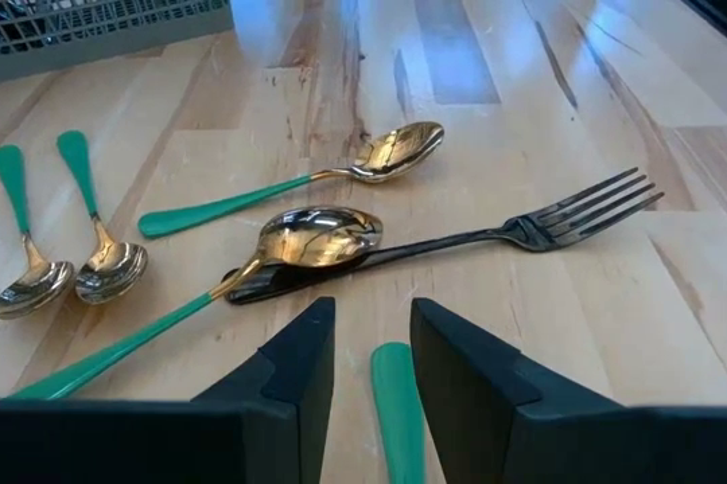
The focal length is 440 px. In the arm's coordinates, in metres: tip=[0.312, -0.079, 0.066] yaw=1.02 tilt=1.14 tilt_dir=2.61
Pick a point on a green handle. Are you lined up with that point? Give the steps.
Green handle: at (396, 412)
Spot straight below the gripper: (359, 432)
Offset right in the image ~ 0.014 m
Offset up in the image ~ 0.005 m
Image right, in the arm's axes = (cos(yaw), sin(yaw)) = (cos(1.02), sin(1.02)) = (0.523, 0.852)
Image up, in the arm's axes = (-sin(yaw), cos(yaw)) = (-0.852, 0.523)
Move = offset right * image right + offset up * image up = 0.014 * (0.523, 0.852) + 0.005 * (-0.852, 0.523) = (0.003, 0.015) m
Target = tip + move = (0.312, -0.079) + (0.003, 0.015) = (0.315, -0.064) m
Distance to move = sqrt(0.003**2 + 0.015**2) = 0.015 m
Lined up (within 0.02 m)? 0.015 < 0.02, so yes
